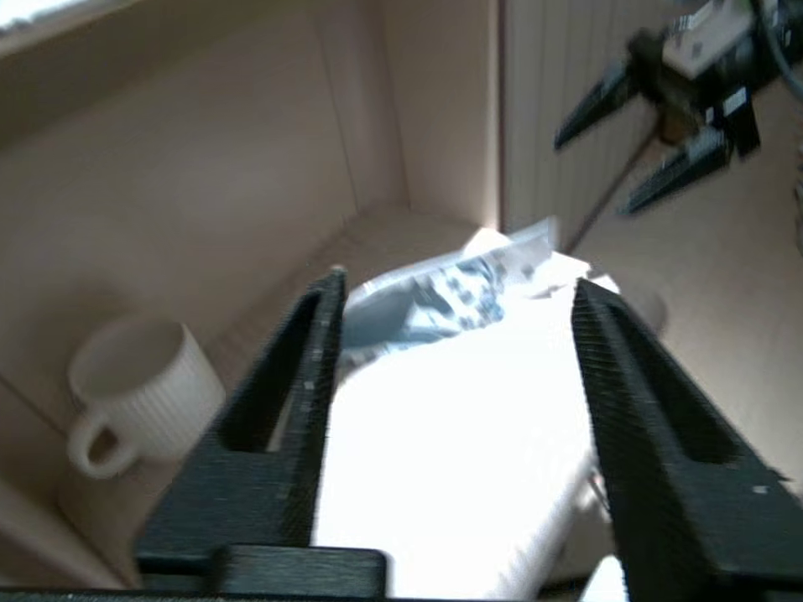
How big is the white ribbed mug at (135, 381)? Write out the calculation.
True span ≈ 12.0 cm
Opposite edges: (119, 320), (156, 459)
Apparent span = √((156 - 119)² + (459 - 320)²) = 144 px
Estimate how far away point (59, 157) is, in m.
0.375
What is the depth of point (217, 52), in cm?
44.1
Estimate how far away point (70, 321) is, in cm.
42.3
